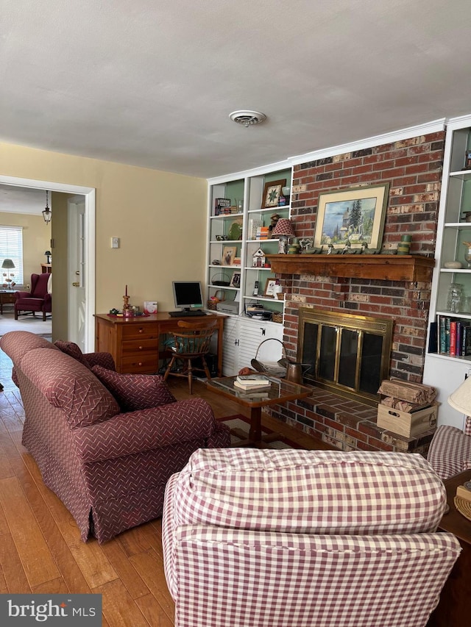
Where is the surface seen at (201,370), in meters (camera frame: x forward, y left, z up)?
(4.81, 0.37, -0.63)

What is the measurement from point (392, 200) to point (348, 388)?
154 centimetres

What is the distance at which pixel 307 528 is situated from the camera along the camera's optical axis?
1079 millimetres

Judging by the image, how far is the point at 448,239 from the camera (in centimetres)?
308

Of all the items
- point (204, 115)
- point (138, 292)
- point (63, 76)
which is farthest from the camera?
point (138, 292)

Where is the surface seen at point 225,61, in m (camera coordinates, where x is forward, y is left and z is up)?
(2.22, 0.05, 1.27)

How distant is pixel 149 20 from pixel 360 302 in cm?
247

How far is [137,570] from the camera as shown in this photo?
6.51ft

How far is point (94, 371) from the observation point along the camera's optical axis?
237cm

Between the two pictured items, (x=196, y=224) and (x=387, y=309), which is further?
(x=196, y=224)

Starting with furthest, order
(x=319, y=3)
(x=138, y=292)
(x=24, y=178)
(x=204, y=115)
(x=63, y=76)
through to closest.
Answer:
(x=138, y=292)
(x=24, y=178)
(x=204, y=115)
(x=63, y=76)
(x=319, y=3)

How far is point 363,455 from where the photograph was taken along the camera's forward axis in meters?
1.23

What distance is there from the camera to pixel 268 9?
1787 millimetres

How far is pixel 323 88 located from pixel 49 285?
8103 mm

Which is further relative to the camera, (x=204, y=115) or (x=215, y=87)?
(x=204, y=115)

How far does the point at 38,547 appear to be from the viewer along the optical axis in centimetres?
209

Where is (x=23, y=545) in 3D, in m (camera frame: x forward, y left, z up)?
(2.10, 1.01, -1.10)

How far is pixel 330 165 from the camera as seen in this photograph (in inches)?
149

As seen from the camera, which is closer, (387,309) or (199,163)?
(387,309)

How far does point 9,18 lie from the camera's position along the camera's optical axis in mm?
1934

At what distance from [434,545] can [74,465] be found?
164cm

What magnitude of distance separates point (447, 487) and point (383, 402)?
145 cm

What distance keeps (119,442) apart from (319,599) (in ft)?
3.84
